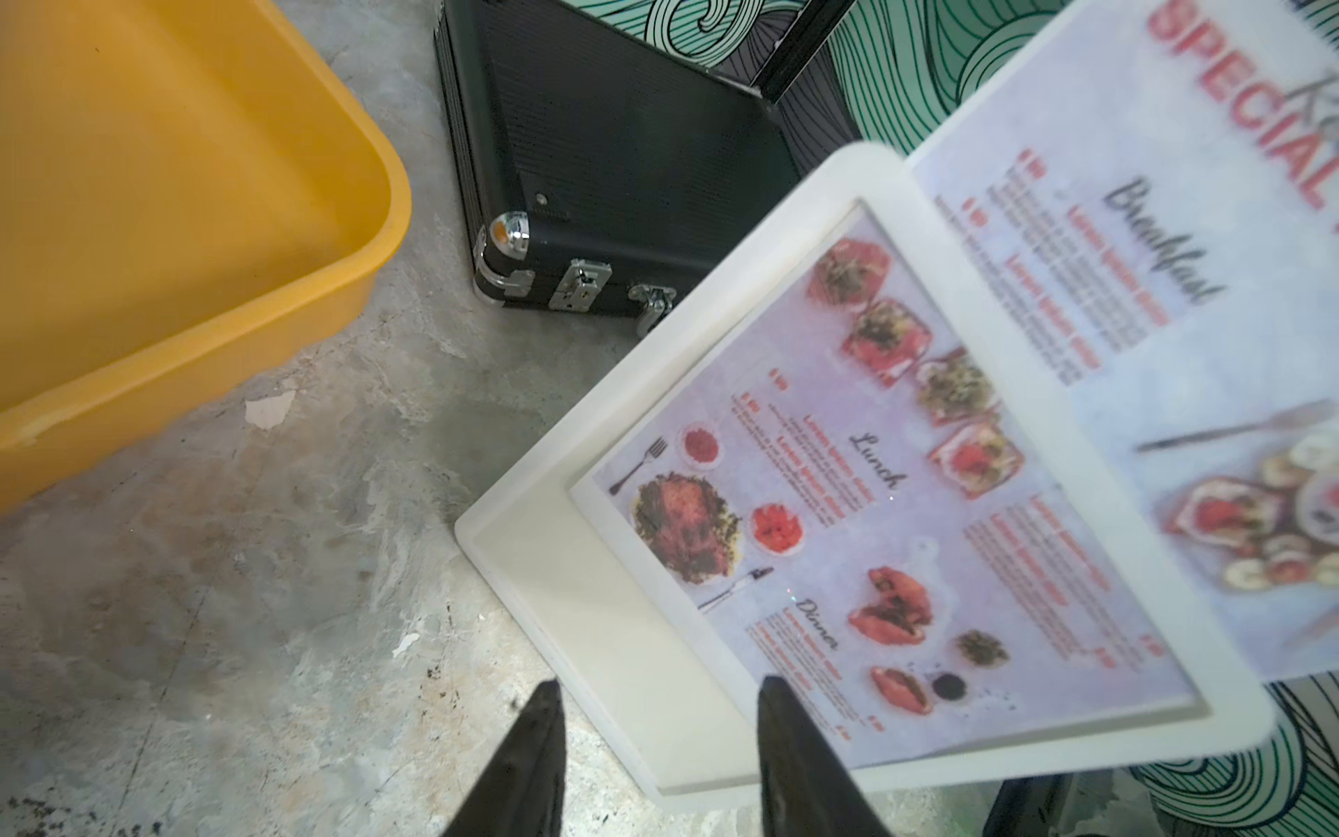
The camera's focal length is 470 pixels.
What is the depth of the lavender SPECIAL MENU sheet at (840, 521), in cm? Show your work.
Real span ≈ 13.9 cm
Opposite edges: (718, 348), (992, 737)
Span in the image = √((992 - 718)² + (737 - 348)²) = 476 px
Depth = focal length × real span / span in the image = 470 × 13.9 / 476 = 13.7 cm
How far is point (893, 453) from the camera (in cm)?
12.8
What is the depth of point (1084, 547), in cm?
11.7
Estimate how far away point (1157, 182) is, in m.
0.094
